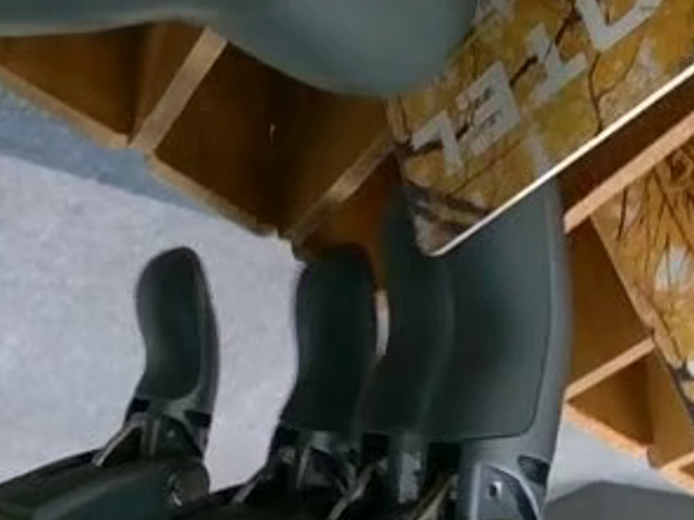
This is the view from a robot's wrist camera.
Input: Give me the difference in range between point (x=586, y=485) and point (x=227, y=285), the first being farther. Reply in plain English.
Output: My estimate is 1.6 m.
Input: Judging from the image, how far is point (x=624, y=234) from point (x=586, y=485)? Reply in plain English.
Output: It's about 3.5 m.
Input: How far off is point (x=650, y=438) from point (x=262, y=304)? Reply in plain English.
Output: I get 1.7 m.
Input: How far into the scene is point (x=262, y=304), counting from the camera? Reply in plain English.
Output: It's roughly 1.9 m from the lens.
